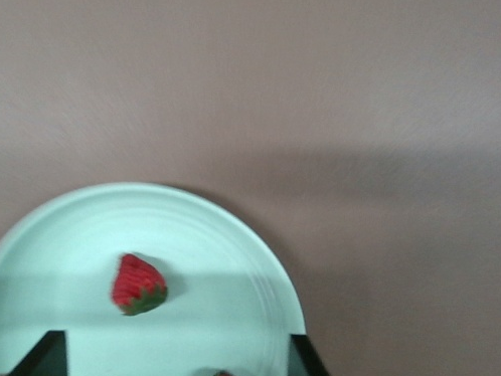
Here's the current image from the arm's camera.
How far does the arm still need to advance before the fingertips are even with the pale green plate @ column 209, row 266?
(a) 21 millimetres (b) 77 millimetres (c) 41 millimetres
(b)

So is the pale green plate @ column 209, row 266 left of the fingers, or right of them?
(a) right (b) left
(a)

